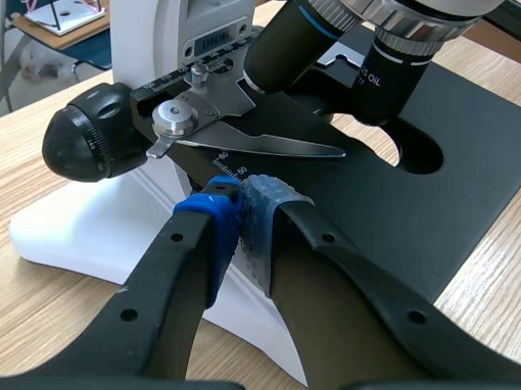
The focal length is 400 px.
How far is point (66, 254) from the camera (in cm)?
28.3
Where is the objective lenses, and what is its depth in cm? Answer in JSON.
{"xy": [305, 38], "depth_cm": 13.3}
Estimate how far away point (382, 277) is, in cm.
7.8
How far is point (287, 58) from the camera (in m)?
0.14
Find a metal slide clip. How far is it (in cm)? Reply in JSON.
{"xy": [254, 141], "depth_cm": 15.6}
